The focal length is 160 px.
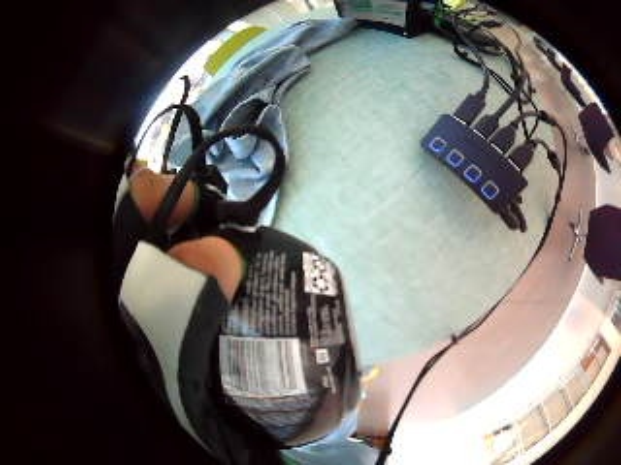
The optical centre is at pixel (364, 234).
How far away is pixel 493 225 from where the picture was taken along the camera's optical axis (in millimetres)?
132

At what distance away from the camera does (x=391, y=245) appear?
0.15 m

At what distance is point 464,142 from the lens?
0.314 ft

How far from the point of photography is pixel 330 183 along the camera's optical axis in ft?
0.49

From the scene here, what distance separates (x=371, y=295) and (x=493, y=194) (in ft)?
0.51

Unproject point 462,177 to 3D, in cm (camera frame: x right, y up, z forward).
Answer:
(8.1, 4.7, 10.9)

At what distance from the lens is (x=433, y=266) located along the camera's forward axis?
0.15 meters

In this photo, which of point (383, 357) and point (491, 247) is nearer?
point (491, 247)

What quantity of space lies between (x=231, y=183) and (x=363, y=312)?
0.23m

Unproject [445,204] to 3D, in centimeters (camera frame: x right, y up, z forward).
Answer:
(7.6, 2.8, 13.6)

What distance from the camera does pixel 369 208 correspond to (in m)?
0.15

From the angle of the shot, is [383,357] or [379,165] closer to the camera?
[379,165]

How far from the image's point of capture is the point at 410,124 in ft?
0.41

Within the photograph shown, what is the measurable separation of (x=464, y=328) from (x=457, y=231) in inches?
5.83

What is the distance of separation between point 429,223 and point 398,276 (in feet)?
0.20

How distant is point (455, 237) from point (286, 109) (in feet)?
0.79

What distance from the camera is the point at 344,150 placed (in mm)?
140

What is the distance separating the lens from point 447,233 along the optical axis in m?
0.14

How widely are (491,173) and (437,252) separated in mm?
91

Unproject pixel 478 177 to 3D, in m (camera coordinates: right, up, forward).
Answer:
(0.092, 0.046, 0.101)
